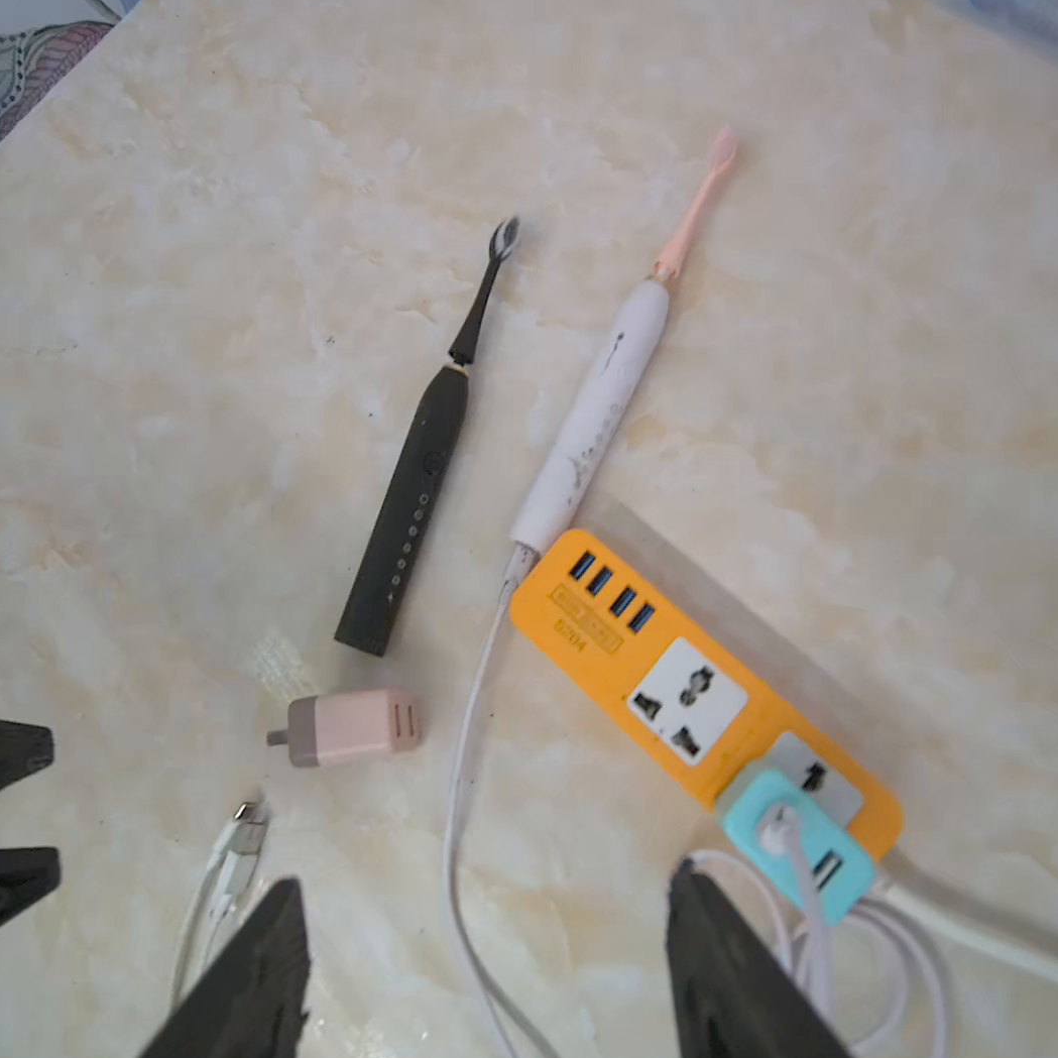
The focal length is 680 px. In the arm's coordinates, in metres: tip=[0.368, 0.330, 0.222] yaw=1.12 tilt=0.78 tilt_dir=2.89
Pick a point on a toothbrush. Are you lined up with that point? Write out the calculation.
Toothbrush: at (395, 545)
Spot straight below the gripper: (584, 820)
Error right in the image ≈ -0.082 m
Error up in the image ≈ 0.110 m
Image right, in the arm's axes = (cos(yaw), sin(yaw)) = (cos(1.12), sin(1.12)) = (0.436, 0.900)
Image up, in the arm's axes = (-sin(yaw), cos(yaw)) = (-0.900, 0.436)
Move = error right × image right + error up × image up = -0.082 × (0.436, 0.900) + 0.110 × (-0.900, 0.436) = (-0.135, -0.026) m
Target = tip + move = (0.368, 0.330) + (-0.135, -0.026) = (0.233, 0.304) m
Length of the move = √((-0.135)² + (-0.026)²) = 0.137 m
Lined up (within 0.02 m)? 0.137 ≥ 0.02, so no
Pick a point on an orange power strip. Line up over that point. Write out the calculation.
Orange power strip: at (665, 679)
Spot straight below the gripper: (584, 820)
Error right in the image ≈ 0.035 m
Error up in the image ≈ 0.051 m
Image right, in the arm's axes = (cos(yaw), sin(yaw)) = (cos(1.12), sin(1.12)) = (0.436, 0.900)
Image up, in the arm's axes = (-sin(yaw), cos(yaw)) = (-0.900, 0.436)
Move = error right × image right + error up × image up = 0.035 × (0.436, 0.900) + 0.051 × (-0.900, 0.436) = (-0.031, 0.054) m
Target = tip + move = (0.368, 0.330) + (-0.031, 0.054) = (0.337, 0.384) m
Length of the move = √((-0.031)² + 0.054²) = 0.062 m
Lined up already (within 0.02 m)? 0.062 ≥ 0.02, so no
